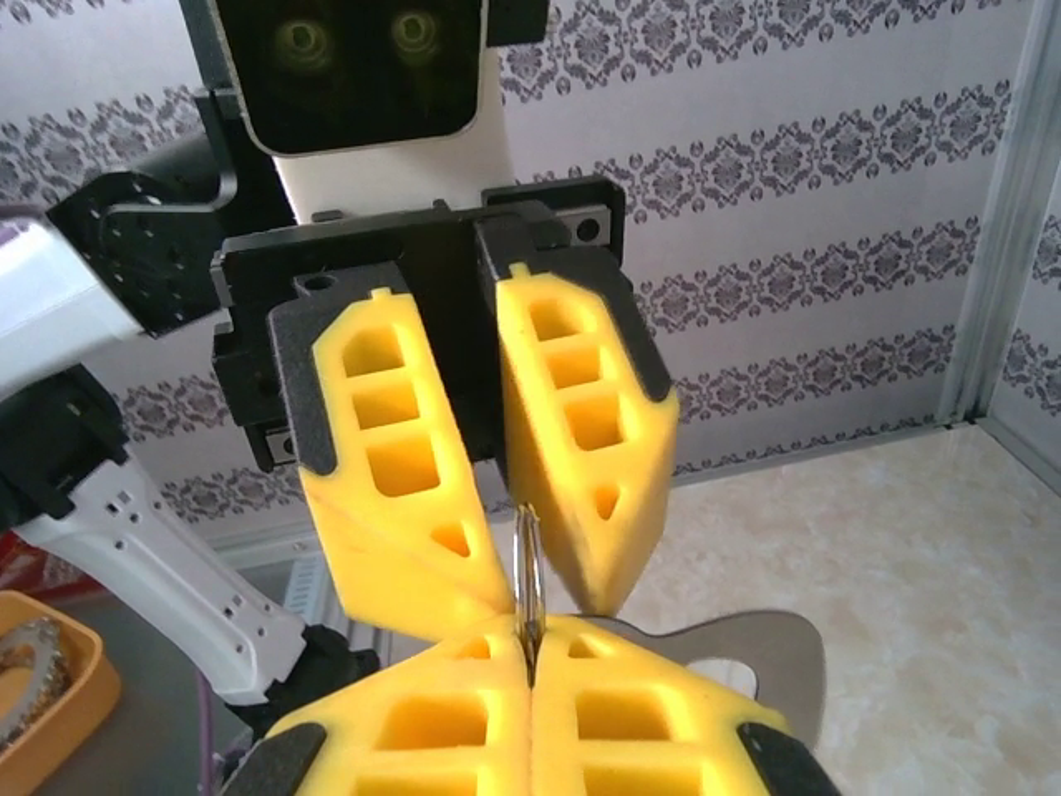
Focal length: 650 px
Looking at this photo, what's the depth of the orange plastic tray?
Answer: 62.1 cm
